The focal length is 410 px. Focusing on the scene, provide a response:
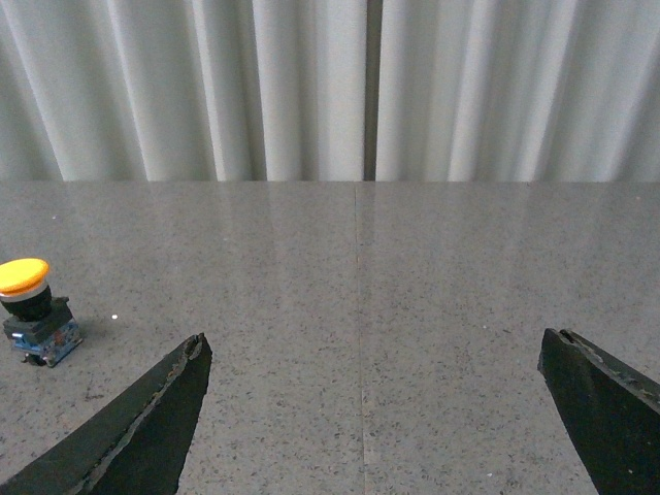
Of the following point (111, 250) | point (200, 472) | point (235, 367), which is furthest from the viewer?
point (111, 250)

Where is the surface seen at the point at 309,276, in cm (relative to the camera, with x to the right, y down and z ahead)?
(-2.1, 2.5, 42.8)

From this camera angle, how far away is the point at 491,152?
68.6cm

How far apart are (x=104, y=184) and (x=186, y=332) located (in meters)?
0.430

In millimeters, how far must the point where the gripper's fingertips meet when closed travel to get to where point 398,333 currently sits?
260

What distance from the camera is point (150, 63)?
23.85 inches

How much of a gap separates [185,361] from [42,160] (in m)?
0.808

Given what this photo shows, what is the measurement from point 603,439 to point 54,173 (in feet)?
2.804

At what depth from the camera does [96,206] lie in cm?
58.4

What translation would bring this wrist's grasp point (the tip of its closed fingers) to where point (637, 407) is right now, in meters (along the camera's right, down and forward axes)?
(0.047, 0.005, -0.028)

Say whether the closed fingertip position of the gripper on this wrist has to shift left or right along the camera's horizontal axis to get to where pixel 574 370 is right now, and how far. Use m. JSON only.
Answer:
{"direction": "right", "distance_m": 0.045}

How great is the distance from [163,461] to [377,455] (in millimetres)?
205

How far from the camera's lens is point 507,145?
2.229ft

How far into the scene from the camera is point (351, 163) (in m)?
0.674

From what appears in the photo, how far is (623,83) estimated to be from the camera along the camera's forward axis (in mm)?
613

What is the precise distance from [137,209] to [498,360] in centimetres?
49.7

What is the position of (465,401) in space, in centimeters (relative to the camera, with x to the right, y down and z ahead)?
(9.5, 10.5, 28.8)

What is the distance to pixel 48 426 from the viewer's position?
0.889 feet

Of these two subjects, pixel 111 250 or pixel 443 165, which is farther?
pixel 443 165

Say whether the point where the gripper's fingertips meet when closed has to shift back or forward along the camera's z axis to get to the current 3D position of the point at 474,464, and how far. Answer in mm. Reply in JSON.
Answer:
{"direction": "forward", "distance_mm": 148}

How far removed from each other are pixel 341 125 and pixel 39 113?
492mm

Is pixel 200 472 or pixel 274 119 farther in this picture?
pixel 274 119

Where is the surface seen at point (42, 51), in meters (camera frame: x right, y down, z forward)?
(-0.417, -0.292, 0.589)

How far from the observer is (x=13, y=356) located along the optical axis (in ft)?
1.073

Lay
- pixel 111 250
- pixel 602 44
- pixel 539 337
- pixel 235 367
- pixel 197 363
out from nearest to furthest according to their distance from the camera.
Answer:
pixel 197 363, pixel 235 367, pixel 539 337, pixel 111 250, pixel 602 44

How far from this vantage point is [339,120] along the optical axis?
0.641 m

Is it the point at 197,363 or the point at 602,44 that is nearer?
the point at 197,363
